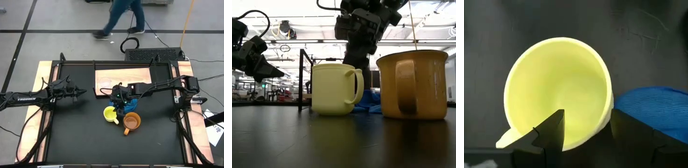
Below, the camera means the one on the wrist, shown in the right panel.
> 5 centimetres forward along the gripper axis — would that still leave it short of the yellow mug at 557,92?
yes
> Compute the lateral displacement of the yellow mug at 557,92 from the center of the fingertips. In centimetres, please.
left 2.8
